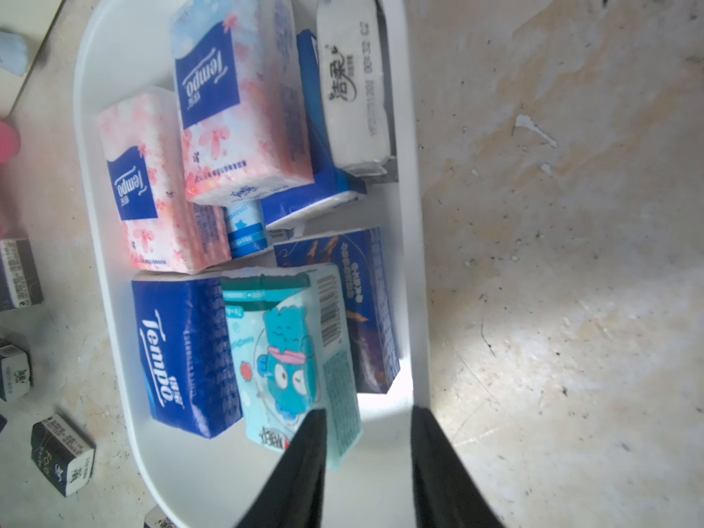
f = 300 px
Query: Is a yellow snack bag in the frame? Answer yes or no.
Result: no
Query: What's the distance to the light-blue packet near (289,357) from the camera position (centimeters)?
Result: 11.4
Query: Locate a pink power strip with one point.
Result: not in this picture
